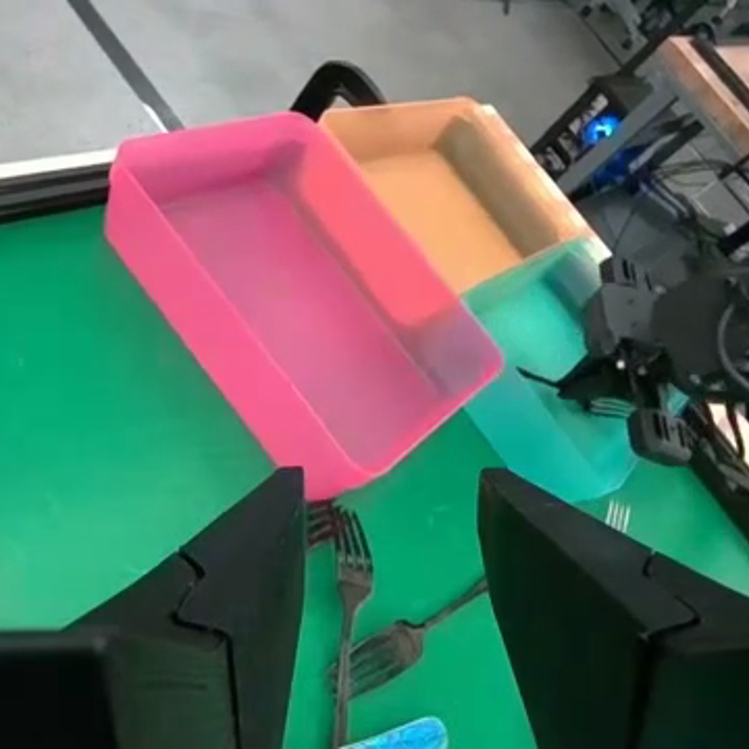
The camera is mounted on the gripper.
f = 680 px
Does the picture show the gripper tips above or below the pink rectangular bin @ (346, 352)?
below
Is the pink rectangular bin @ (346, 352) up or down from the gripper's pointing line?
down
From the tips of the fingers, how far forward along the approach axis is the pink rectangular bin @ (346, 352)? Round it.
0.39 m
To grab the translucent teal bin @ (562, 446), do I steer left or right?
right
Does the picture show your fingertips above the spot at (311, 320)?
no
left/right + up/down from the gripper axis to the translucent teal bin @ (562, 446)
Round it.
0.16 m to the right, then 0.16 m down
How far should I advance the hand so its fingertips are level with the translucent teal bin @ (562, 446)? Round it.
0.35 m
